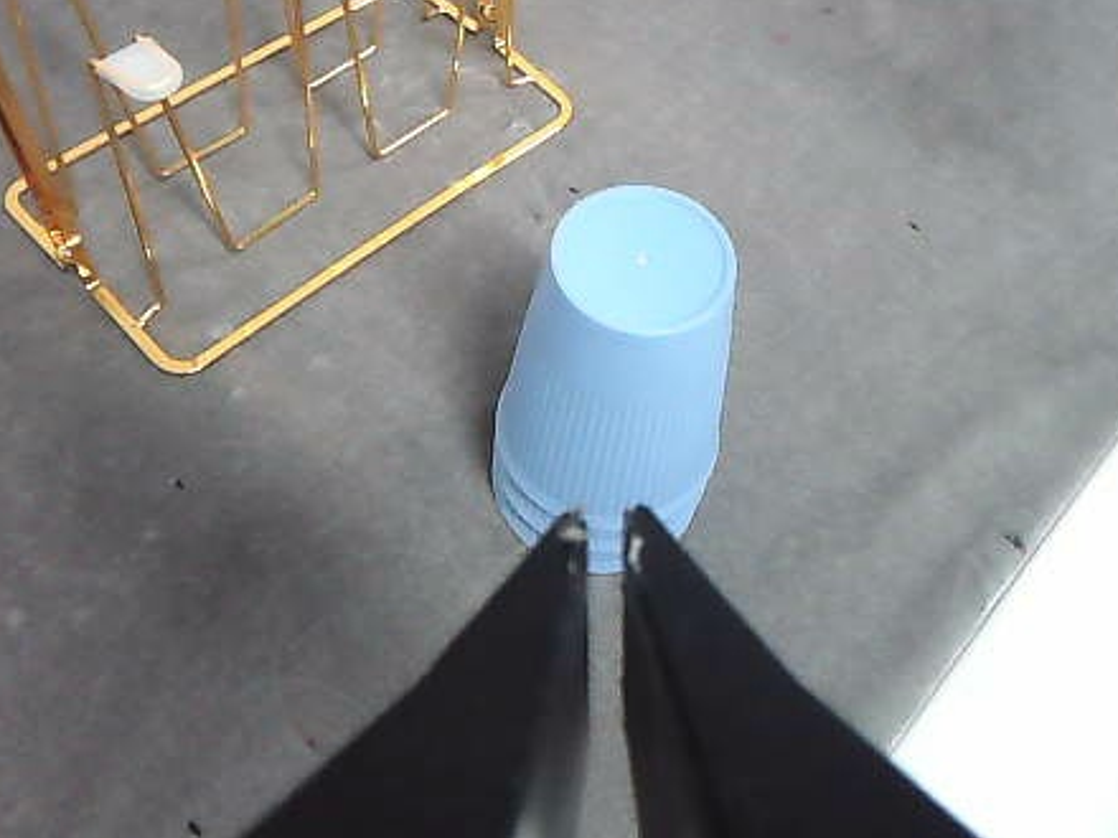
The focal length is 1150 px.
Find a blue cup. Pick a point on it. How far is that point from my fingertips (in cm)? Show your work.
Where the fingertips would meet: at (615, 546), depth: about 12.3 cm
Blue cup: at (613, 394), depth: about 36.4 cm
Forward = object depth - fingertip depth = 36.4 - 12.3 = 24.1 cm
Right of the fingertips: about 0.1 cm
Down from the fingertips: about 1.0 cm
Distance = sqrt(forward^2 + right^2 + down^2) = sqrt(24.1^2 + 0.1^2 + 1.0^2) = 24.1 cm
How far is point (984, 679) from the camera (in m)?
0.437
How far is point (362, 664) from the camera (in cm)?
41.3
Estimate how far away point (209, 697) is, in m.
0.401
